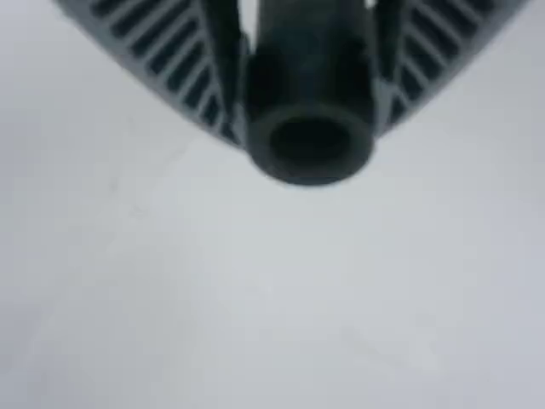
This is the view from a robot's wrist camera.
Distance of point (306, 148) from the lens?
A) 9 cm
B) 32 cm
C) 17 cm
Answer: A
